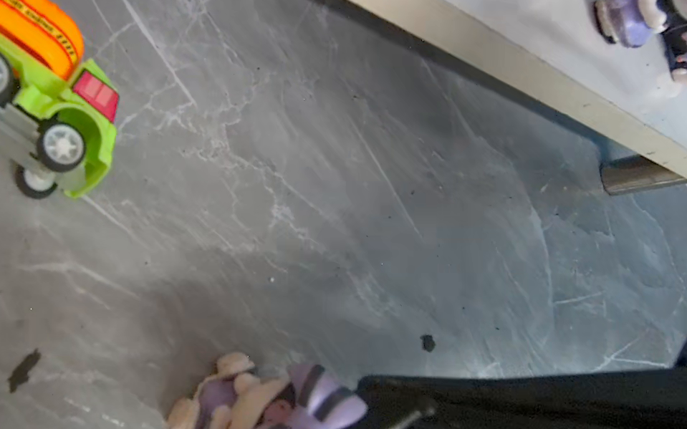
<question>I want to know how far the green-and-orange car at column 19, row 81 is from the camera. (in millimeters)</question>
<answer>approx. 96 mm</answer>
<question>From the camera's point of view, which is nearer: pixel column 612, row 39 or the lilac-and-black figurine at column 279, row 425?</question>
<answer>the lilac-and-black figurine at column 279, row 425</answer>
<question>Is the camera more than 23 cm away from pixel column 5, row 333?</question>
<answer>no</answer>
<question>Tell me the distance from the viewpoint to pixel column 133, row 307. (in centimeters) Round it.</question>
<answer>approx. 13 cm</answer>
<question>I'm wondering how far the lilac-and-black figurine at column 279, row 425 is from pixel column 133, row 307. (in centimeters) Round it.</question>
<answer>approx. 5 cm</answer>
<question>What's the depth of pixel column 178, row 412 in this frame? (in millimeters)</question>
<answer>approx. 138 mm</answer>
